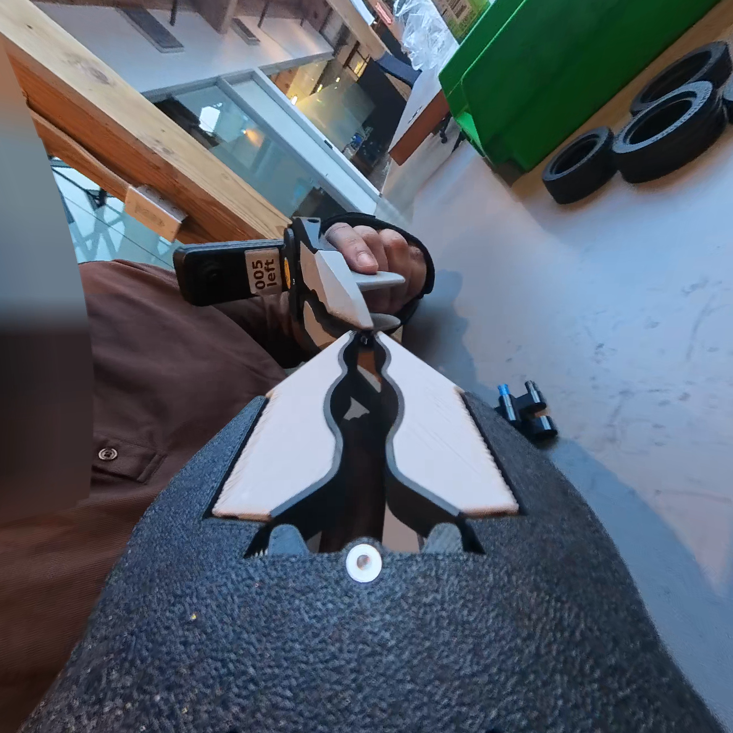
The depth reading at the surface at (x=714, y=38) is 0.200 m.
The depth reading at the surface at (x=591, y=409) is 0.138 m.
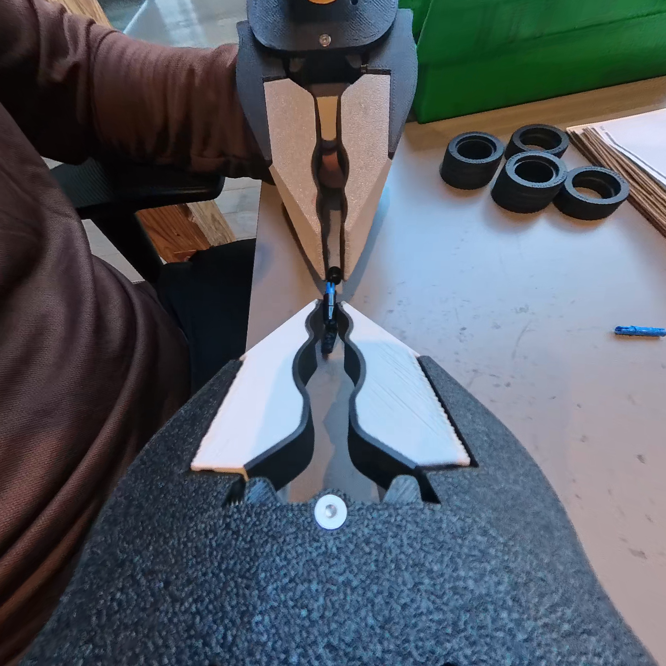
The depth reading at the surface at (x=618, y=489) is 0.135 m.
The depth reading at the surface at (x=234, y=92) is 0.219 m.
